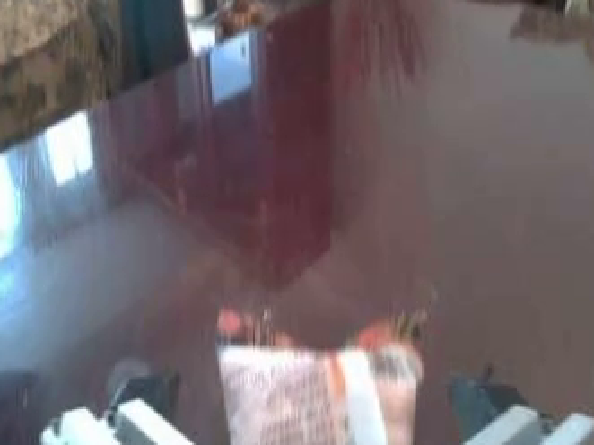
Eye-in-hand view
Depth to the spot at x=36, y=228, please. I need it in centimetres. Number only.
37.6

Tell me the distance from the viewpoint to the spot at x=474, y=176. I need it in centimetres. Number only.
40.8

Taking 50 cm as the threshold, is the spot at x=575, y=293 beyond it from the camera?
No

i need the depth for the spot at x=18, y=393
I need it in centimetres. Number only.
28.4

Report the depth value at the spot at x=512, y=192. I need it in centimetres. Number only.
39.3

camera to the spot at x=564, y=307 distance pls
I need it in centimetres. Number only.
31.7

